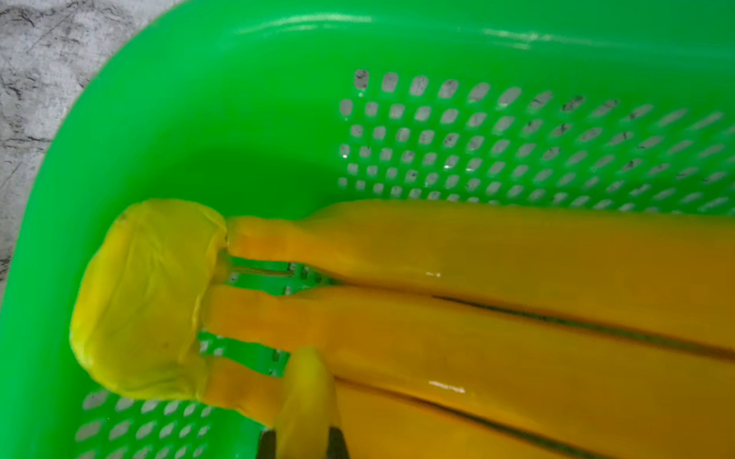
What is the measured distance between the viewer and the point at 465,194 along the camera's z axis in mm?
153

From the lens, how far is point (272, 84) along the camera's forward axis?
101 millimetres

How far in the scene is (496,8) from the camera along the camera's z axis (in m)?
0.090

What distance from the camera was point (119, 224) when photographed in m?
0.085

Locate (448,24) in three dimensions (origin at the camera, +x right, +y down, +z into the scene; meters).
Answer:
(0.017, -0.042, 0.090)

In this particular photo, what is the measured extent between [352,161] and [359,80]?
36 mm

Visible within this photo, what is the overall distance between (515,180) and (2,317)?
0.507 ft

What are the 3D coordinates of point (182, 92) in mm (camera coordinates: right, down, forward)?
(-47, -32, 92)

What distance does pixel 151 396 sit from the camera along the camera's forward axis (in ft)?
0.291

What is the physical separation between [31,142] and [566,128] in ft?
0.782

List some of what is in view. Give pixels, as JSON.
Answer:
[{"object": "banana", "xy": [543, 329]}]

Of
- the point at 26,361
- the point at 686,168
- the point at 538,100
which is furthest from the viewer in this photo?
the point at 686,168

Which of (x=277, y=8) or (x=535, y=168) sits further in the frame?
(x=535, y=168)

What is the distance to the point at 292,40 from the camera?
9.2cm

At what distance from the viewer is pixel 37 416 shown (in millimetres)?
80

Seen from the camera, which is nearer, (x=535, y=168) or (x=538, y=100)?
(x=538, y=100)

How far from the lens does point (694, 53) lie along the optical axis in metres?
0.094

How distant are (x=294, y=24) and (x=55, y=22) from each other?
19.3cm
